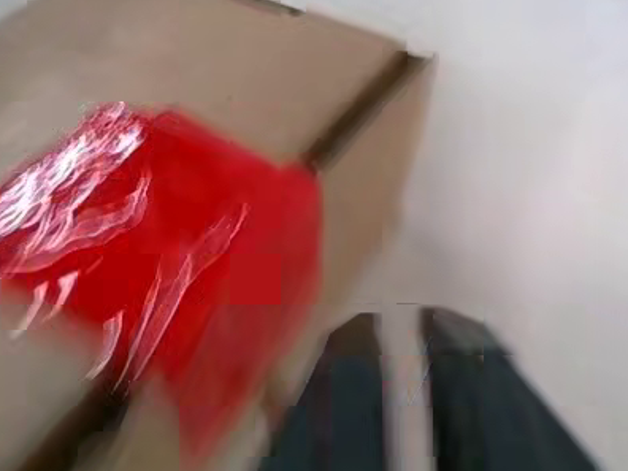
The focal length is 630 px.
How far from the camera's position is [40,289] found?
9.8cm

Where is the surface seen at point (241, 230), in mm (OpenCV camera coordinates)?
(-11, -1, 101)

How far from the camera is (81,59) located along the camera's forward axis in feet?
0.47

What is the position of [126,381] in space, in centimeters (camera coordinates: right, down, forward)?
(-2.6, 2.0, 8.7)

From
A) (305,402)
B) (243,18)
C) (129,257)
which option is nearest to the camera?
(305,402)

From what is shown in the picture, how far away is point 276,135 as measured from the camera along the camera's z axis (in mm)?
120

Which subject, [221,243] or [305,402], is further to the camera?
[221,243]

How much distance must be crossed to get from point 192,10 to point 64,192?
0.218 ft

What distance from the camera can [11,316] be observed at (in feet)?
0.31

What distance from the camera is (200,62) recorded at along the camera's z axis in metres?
0.14

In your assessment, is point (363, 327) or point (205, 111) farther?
point (205, 111)

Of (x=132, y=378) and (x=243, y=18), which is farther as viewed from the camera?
(x=243, y=18)

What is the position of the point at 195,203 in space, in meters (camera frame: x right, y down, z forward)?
(-0.019, -0.005, 0.103)

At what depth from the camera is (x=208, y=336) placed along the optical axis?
9.7 centimetres

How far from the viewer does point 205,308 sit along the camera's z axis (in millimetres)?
96

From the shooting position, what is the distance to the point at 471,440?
64mm

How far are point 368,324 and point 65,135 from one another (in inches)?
3.00

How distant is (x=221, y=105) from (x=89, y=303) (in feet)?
0.17

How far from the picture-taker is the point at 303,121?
123 mm

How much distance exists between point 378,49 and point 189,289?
74mm

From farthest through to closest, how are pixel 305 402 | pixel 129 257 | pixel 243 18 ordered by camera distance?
1. pixel 243 18
2. pixel 129 257
3. pixel 305 402

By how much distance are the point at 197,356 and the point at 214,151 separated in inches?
1.40
